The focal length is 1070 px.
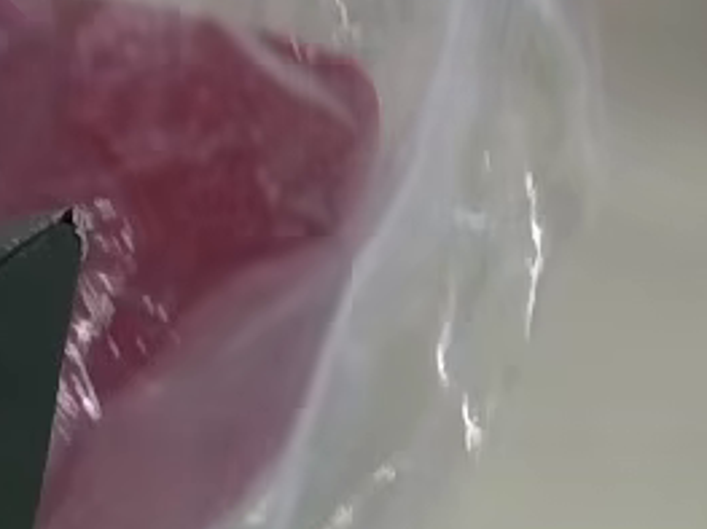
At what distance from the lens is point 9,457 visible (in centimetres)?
8.1

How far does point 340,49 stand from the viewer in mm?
253

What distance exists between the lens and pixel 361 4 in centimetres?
26.4

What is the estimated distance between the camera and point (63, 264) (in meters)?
0.10

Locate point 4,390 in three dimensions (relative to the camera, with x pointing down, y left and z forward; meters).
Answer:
(0.010, 0.027, 0.081)

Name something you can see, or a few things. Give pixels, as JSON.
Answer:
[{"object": "cap", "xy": [6, 194]}]

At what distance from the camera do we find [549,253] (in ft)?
0.76

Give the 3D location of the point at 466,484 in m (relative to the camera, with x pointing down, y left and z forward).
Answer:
(0.041, -0.021, 0.200)

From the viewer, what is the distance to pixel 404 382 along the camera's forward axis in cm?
20.8

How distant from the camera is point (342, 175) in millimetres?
222

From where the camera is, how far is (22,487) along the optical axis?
0.279ft
